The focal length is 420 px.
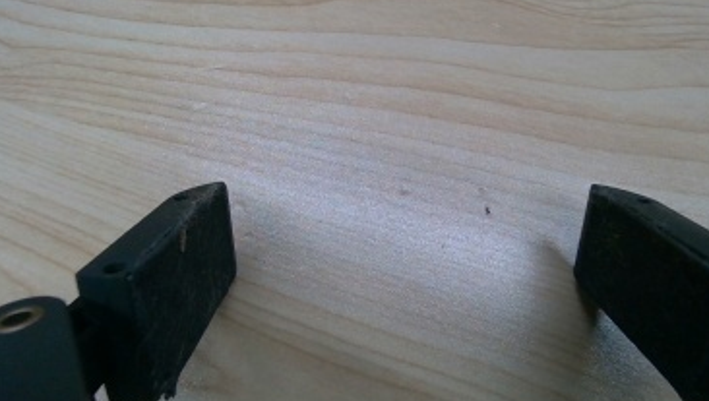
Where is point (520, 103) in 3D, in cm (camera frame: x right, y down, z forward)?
(4.9, -2.8, 12.1)

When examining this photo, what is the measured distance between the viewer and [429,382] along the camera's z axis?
89mm

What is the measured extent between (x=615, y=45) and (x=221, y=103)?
4.89 inches

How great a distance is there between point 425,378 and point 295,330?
3.0 centimetres

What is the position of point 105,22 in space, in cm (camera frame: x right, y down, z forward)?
(-8.2, -5.9, 13.9)

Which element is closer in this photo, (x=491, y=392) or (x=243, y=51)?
(x=491, y=392)

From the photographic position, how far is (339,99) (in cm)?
12.3

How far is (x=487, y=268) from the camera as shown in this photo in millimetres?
99

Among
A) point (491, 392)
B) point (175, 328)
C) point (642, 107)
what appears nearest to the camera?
point (175, 328)

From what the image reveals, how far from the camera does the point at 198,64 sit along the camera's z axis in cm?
13.0

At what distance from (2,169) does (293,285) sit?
8.6 centimetres

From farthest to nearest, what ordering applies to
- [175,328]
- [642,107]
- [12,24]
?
[12,24]
[642,107]
[175,328]

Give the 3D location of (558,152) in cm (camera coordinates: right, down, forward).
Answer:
(5.6, -1.3, 11.3)

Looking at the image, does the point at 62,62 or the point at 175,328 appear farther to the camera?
the point at 62,62

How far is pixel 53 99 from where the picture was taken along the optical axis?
0.125 metres

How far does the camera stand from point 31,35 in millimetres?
137

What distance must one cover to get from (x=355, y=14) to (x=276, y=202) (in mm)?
72

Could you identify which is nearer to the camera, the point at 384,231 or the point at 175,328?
the point at 175,328

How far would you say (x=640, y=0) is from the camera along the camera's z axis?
139 millimetres

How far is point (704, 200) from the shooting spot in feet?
0.346

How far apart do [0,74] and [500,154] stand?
15.0 cm

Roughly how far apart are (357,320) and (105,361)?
0.165 ft

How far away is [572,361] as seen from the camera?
3.53 inches
